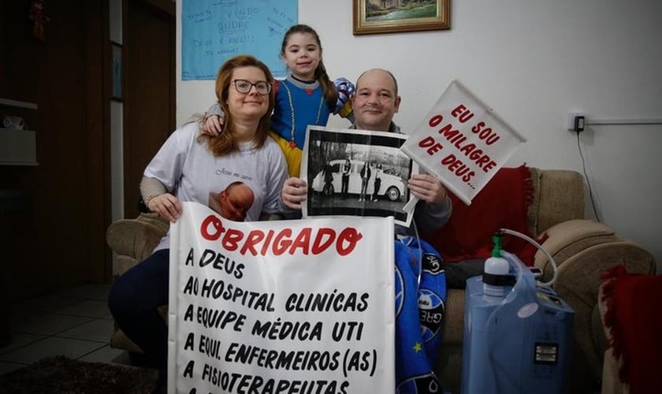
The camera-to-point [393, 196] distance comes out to 5.8 feet.
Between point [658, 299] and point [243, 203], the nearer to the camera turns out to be point [658, 299].
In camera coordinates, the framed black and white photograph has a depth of 5.8 feet.
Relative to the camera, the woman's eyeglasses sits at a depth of 5.9 feet.
